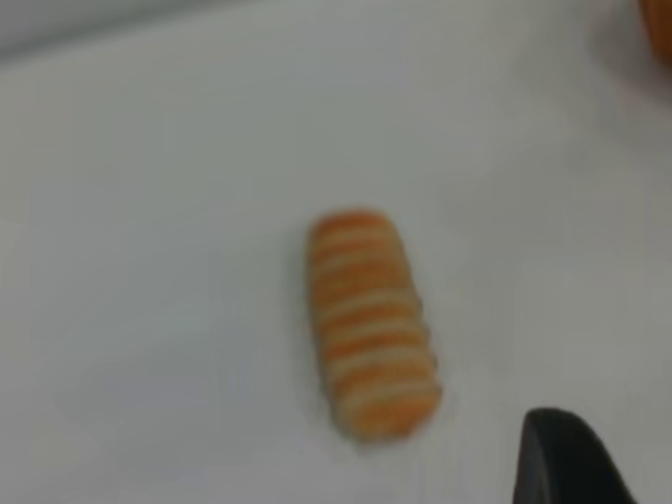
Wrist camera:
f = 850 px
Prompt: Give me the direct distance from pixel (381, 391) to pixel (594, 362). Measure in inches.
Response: 5 in

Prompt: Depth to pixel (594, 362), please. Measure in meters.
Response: 0.50 m

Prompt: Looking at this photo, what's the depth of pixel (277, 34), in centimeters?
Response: 68 cm

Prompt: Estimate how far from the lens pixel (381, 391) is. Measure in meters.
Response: 0.46 m

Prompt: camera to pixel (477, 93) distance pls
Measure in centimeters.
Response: 63 cm

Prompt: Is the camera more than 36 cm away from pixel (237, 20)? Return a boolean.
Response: True

